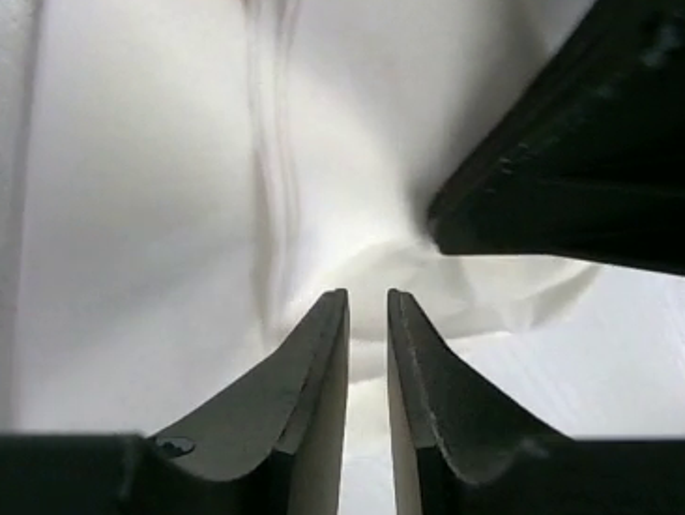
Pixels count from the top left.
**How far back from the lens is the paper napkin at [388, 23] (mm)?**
Somewhere near 171 mm.

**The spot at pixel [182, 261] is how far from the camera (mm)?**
About 164 mm from the camera.

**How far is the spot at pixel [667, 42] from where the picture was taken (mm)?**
Estimated at 130 mm.

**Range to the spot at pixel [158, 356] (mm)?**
Depth: 170 mm.

